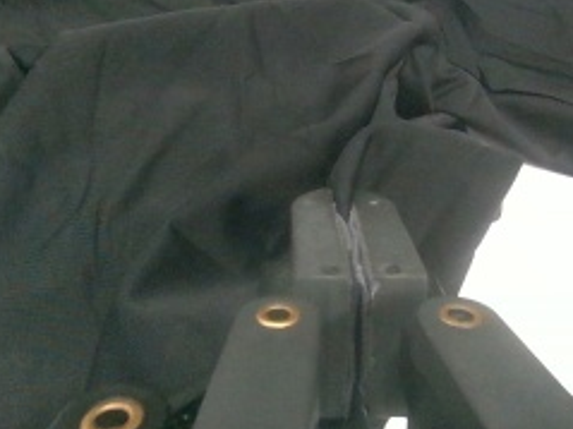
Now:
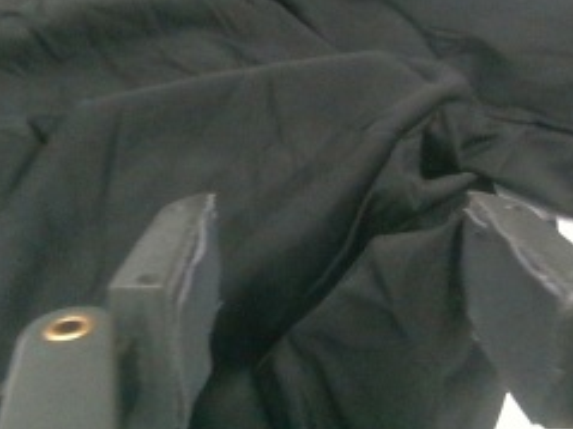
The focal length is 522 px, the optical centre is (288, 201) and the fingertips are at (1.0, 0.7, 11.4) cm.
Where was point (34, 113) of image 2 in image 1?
[13, 43]
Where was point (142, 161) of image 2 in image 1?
[128, 89]
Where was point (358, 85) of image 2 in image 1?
[337, 22]
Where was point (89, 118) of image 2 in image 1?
[74, 45]
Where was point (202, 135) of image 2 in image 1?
[185, 66]
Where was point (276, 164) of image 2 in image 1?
[258, 95]
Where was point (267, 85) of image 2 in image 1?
[248, 20]
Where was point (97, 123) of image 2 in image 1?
[82, 50]
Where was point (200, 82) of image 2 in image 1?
[182, 16]
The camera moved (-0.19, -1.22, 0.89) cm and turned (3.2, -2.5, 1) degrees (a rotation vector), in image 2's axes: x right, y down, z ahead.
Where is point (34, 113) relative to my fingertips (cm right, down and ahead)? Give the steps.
In image 1: (13, 43)
Lens distortion: small
With the camera's turn undone = (13, 43) rotated by (-3.2, 2.5, -1) degrees = (43, 82)
Shift in y = 82 - 113 = -31 px
Pixels from centre = 82 - 201 = -119 px
Depth = (focal length * move down - pixels from centre * move ahead) / shift = (522 * (-1.22) - (-119) * 0.89) / (-31) = (-636.84 - (-105.91)) / (-31) = -530.93 / (-31) = 17.1 cm
Right of the camera = (x - centre x) * depth / focal length = (34 - 288) * 17.1 / 522 = -8.3 cm
Down from the camera = (y - centre y) * depth / focal length = (113 - 201) * 17.1 / 522 = -2.9 cm
Offset = (right, down, depth) - fingertips = (-8.3, -2.9, 17.1) - (1.0, 0.7, 11.4) = (-9.3, -3.6, 5.7) cm
If I closed now, would that point be between the fingertips? no
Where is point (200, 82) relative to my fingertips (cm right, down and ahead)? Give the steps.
In image 1: (182, 16)
Lens distortion: small
With the camera's turn undone = (182, 16) rotated by (-3.2, 2.5, -1) degrees = (204, 51)
Shift in y = 51 - 82 = -31 px
Pixels from centre = 51 - 201 = -150 px
Depth = (focal length * move down - pixels from centre * move ahead) / shift = (522 * (-1.22) - (-150) * 0.89) / (-31) = (-636.84 - (-133.5)) / (-31) = -503.34 / (-31) = 16.2 cm
Right of the camera = (x - centre x) * depth / focal length = (200 - 288) * 16.2 / 522 = -2.7 cm
Down from the camera = (y - centre y) * depth / focal length = (82 - 201) * 16.2 / 522 = -3.7 cm
Offset = (right, down, depth) - fingertips = (-2.7, -3.7, 16.2) - (1.0, 0.7, 11.4) = (-3.7, -4.4, 4.8) cm
If I closed now, would that point be between the fingertips? no
